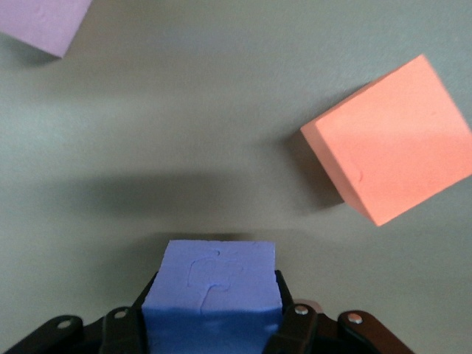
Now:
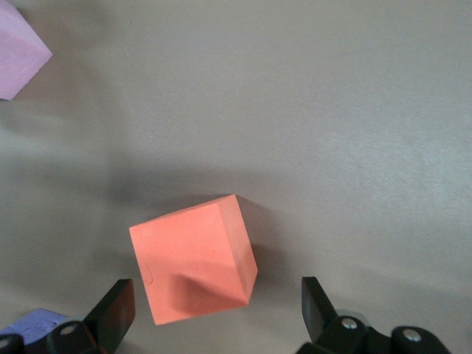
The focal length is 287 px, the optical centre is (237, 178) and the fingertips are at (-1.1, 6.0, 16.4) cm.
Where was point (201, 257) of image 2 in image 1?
[418, 125]
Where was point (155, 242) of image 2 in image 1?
[354, 127]
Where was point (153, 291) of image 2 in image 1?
[366, 188]
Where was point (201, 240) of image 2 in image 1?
[413, 106]
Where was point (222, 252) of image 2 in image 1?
[444, 111]
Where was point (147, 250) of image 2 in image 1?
[347, 141]
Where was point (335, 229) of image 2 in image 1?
out of view
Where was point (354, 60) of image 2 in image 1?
out of view
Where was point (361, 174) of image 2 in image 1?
out of view
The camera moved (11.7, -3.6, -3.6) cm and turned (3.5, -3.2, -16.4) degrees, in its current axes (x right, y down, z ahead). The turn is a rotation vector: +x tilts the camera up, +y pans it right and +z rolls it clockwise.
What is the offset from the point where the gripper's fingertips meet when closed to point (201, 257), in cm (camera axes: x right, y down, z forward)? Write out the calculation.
Same point in image 1: (418, 125)
Lens distortion: small
With the camera's turn undone = (418, 125) rotated by (-3.5, 3.2, 16.4) degrees = (446, 198)
Disparity in x = 446 - 201 = 245 px
Pixels from centre = 446 - 237 = 209 px
Depth = (focal length * move right - pixels from centre * move ahead) / disparity = (287 * 11.7 - 209 * (-3.6)) / 245 = (3357.9 - (-752.4)) / 245 = 4110.3 / 245 = 16.8 cm
Right of the camera = (x - centre x) * depth / focal length = (201 - 237) * 16.8 / 287 = -2.1 cm
Down from the camera = (y - centre y) * depth / focal length = (257 - 178) * 16.8 / 287 = 4.6 cm
From the fingertips = (right, down, depth) - fingertips = (-2.1, 4.6, 16.8) - (-1.1, 6.0, 16.4) = (-1.0, -1.4, 0.4) cm
Between the fingers? maybe
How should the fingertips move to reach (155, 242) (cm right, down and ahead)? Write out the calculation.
Same point in image 1: (354, 127)
Lens distortion: small
With the camera's turn undone = (354, 127) rotated by (-3.5, 3.2, 16.4) degrees = (380, 182)
Disparity in x = 380 - 155 = 225 px
Pixels from centre = 380 - 237 = 143 px
Depth = (focal length * move right - pixels from centre * move ahead) / disparity = (287 * 11.7 - 143 * (-3.6)) / 225 = (3357.9 - (-514.8)) / 225 = 3872.7 / 225 = 17.2 cm
Right of the camera = (x - centre x) * depth / focal length = (155 - 237) * 17.2 / 287 = -4.9 cm
Down from the camera = (y - centre y) * depth / focal length = (242 - 178) * 17.2 / 287 = 3.8 cm
From the fingertips = (right, down, depth) - fingertips = (-4.9, 3.8, 17.2) - (-1.1, 6.0, 16.4) = (-3.8, -2.2, 0.8) cm
Between the fingers? no
